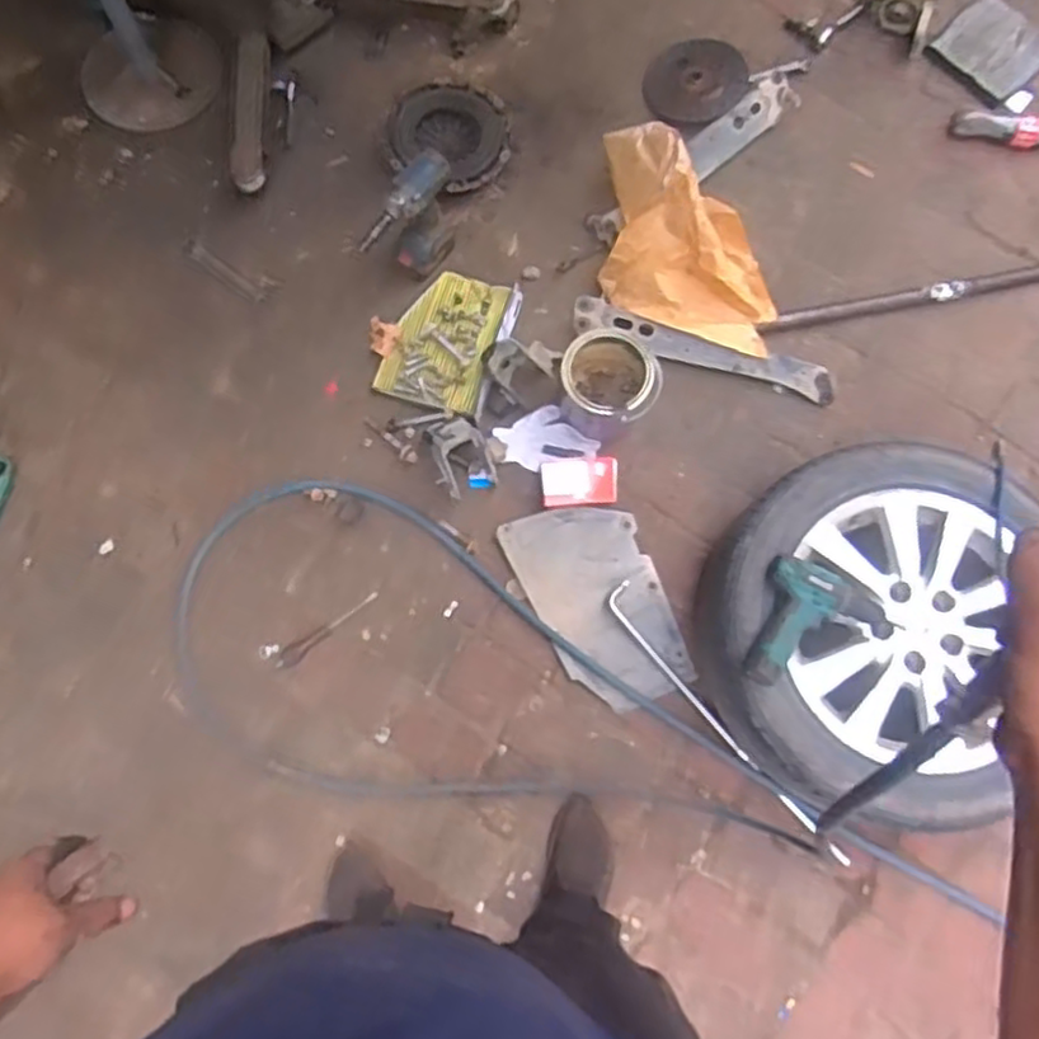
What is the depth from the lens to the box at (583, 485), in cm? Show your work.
Edge pixels: (541, 484), (618, 479)
Real size parallel to the image plane ≈ 13.2 cm
Size in the image = √((618 − 541)² + (484 − 479)²) = 77 px
Focal length ≈ 830 px
Distance = focal length × real size / size in the image = 830 × 13.2 / 77 = 142.3 cm
